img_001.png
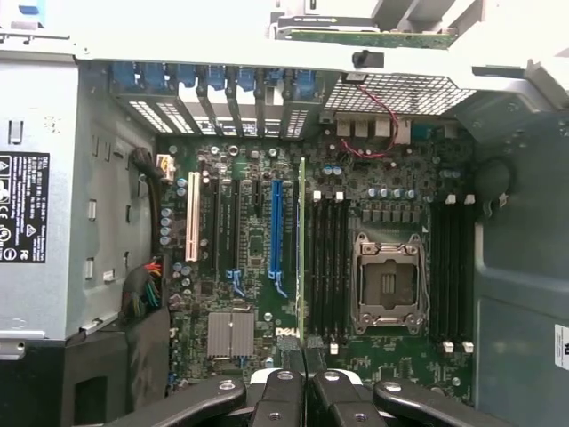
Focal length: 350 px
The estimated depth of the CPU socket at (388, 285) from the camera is 0.354 metres.
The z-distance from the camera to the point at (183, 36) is 0.203 metres.
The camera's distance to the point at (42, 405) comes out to 0.195 metres.
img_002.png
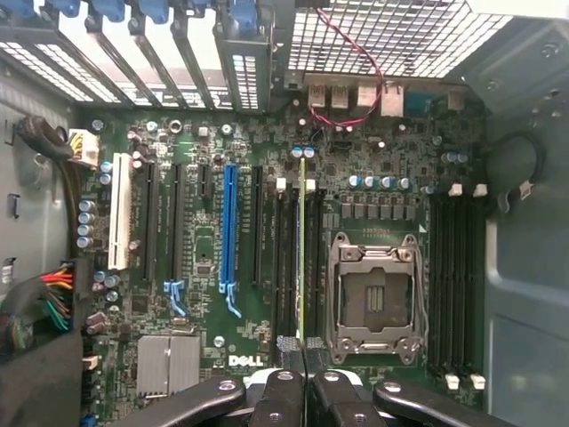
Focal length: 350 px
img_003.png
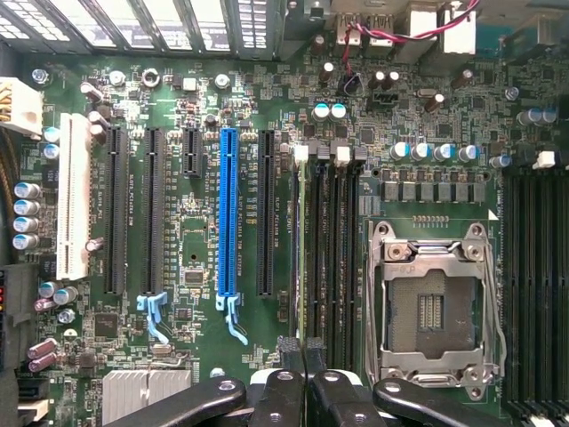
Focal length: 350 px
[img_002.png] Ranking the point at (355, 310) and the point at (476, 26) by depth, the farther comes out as the point at (355, 310).
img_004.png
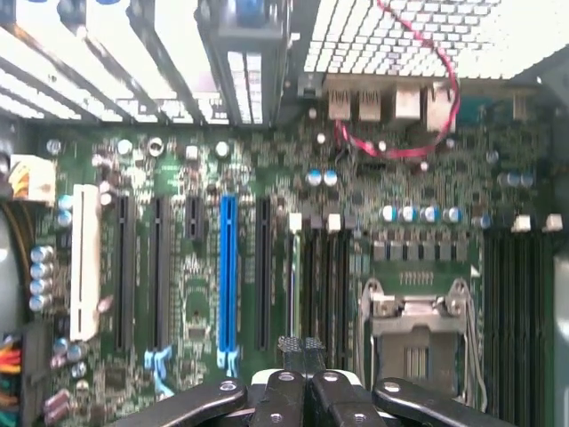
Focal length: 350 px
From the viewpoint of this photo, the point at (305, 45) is 0.153 metres away.
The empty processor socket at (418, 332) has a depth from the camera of 0.215 metres.
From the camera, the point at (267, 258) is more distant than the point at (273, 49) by 0.093 metres.
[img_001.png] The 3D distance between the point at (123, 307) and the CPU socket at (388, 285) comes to 0.246 metres.
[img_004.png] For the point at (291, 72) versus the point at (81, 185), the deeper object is the point at (81, 185).
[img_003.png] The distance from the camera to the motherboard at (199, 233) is 0.197 metres.
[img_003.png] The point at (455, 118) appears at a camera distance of 0.206 metres.
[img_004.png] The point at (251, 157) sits 0.216 metres from the camera.
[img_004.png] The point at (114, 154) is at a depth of 0.211 metres.
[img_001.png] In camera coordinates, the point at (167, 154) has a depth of 0.350 metres.
